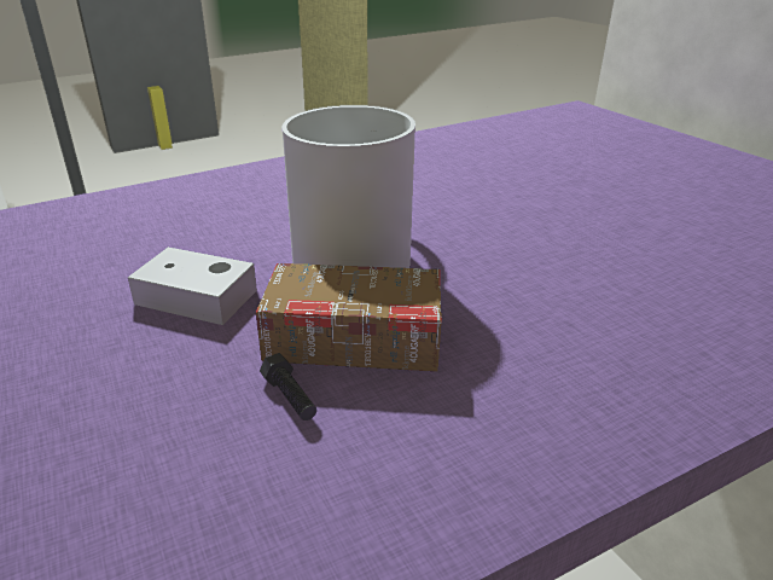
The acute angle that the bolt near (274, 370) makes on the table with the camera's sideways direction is 57 degrees.
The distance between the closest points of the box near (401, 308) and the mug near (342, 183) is 2.4 cm.
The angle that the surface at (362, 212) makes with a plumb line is 0 degrees.
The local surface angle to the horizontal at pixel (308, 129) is 90 degrees.
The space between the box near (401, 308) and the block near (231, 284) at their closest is 2.7 cm.
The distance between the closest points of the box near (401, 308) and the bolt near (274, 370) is 0.6 cm.
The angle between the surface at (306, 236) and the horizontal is 90 degrees.
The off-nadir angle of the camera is 58 degrees.
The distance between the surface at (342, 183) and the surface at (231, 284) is 9.9 cm.
